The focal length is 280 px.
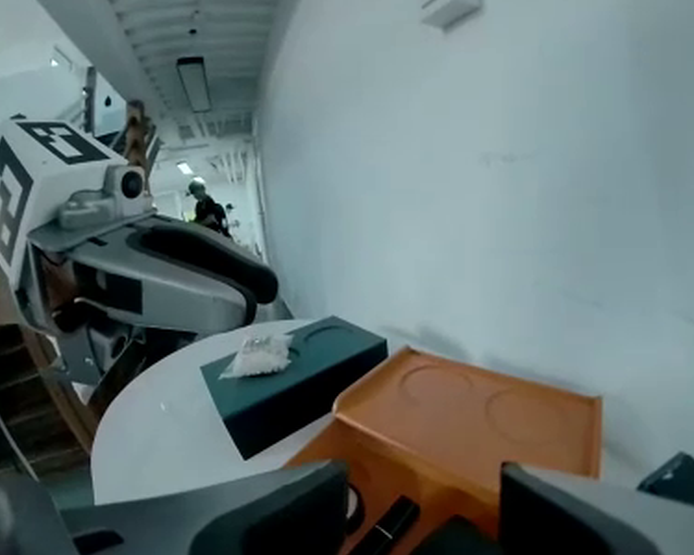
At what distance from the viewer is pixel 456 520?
161mm

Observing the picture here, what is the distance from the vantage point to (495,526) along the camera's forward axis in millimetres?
153

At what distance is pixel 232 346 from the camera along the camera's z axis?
62.6 cm

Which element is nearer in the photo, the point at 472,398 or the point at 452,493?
the point at 452,493

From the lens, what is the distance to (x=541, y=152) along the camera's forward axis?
10.18 inches

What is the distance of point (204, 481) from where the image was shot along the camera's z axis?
10.92 inches

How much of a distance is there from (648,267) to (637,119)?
138 millimetres

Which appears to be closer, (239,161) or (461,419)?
(461,419)

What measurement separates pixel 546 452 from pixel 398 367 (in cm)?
19.2

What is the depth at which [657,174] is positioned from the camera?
0.478ft

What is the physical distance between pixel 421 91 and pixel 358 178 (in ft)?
1.063

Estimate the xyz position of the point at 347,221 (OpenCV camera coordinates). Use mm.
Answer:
(-2, -172, 878)

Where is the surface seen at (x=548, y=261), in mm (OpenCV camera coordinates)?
(224, -27, 266)

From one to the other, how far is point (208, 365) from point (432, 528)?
367mm

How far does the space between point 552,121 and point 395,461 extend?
0.405m

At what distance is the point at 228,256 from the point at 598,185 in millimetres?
325

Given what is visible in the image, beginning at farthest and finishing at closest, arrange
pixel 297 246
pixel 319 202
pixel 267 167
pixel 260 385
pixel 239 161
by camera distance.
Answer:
pixel 239 161, pixel 267 167, pixel 297 246, pixel 319 202, pixel 260 385

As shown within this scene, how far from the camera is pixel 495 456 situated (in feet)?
0.563

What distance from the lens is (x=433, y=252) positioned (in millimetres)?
479

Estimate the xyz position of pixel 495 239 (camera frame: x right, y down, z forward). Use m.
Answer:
(0.193, -0.057, 0.342)

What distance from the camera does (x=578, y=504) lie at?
0.038 meters

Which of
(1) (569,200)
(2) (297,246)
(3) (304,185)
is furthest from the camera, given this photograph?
(2) (297,246)
